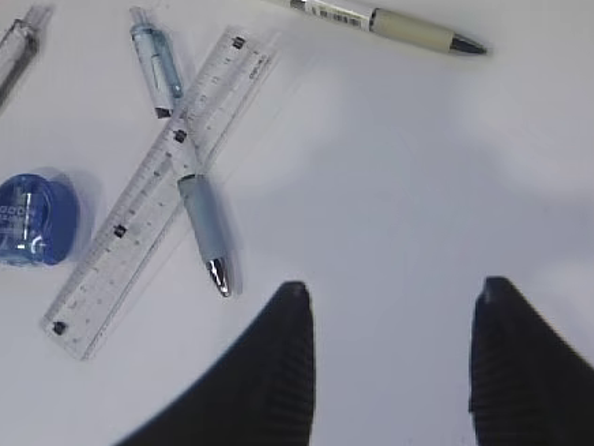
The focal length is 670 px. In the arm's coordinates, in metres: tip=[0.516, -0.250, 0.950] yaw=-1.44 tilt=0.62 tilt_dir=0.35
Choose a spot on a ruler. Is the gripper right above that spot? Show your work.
Ruler: at (232, 75)
Where the gripper would land: (439, 284)
Offset right in the picture: about -0.097 m
Offset up in the picture: about 0.098 m
Picture right, in the arm's axes = (cos(yaw), sin(yaw)) = (cos(-1.44), sin(-1.44)) = (0.130, -0.991)
Picture up, in the arm's axes = (-sin(yaw), cos(yaw)) = (0.991, 0.130)
Move = offset right * picture right + offset up * picture up = -0.097 * (0.130, -0.991) + 0.098 * (0.991, 0.130) = (0.085, 0.109) m
New position = tip + move = (0.516, -0.250) + (0.085, 0.109) = (0.601, -0.141) m
Length of the move = sqrt(0.085^2 + 0.109^2) = 0.138 m
Lined up (within 0.02 m)? 0.138 >= 0.02, so no
